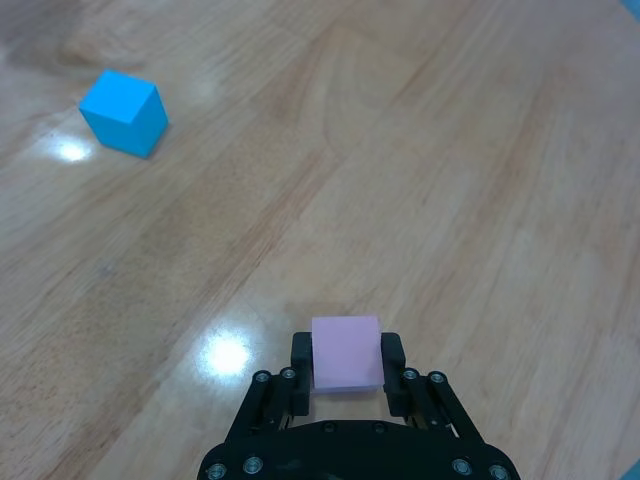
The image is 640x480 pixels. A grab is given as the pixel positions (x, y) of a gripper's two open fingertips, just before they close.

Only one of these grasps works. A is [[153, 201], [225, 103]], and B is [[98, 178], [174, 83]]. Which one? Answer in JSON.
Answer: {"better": "B", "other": "misses"}

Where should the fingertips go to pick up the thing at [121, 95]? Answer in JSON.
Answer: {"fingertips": [[85, 88], [190, 152]]}

